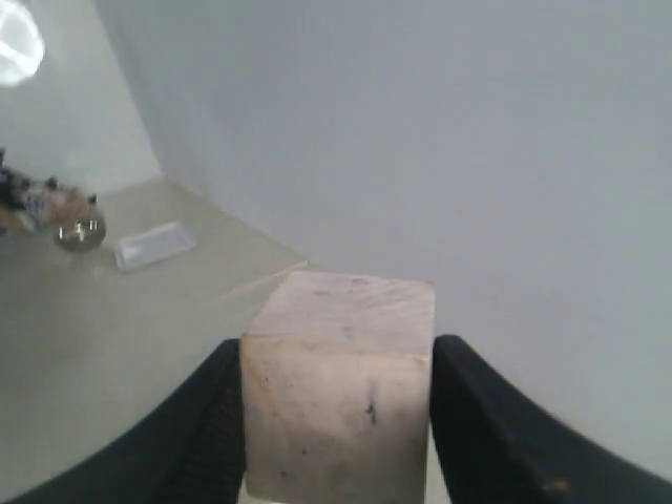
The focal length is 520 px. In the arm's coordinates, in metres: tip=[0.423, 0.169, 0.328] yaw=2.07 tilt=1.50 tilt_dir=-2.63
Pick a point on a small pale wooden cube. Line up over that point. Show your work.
Small pale wooden cube: pixel (337, 349)
Spot straight below the gripper: (341, 377)
Gap right in the picture ~ 0.003 m
Gap up in the picture ~ -0.015 m (measured parallel to the ground, though from here the point appears above the landing spot)
Picture right, in the arm's axes = (cos(yaw), sin(yaw)) = (cos(2.07), sin(2.07)) = (-0.479, 0.878)
Picture up, in the arm's axes = (-sin(yaw), cos(yaw)) = (-0.878, -0.479)
Move = gap right * picture right + gap up * picture up = 0.003 * (-0.479, 0.878) + (-0.015) * (-0.878, -0.479) = (0.012, 0.010) m
New position = tip + move = (0.423, 0.169) + (0.012, 0.010) = (0.435, 0.179) m
Length of the move = sqrt(0.012**2 + 0.010**2) = 0.016 m
Already lined up (within 0.02 m)? 0.016 < 0.02, so yes
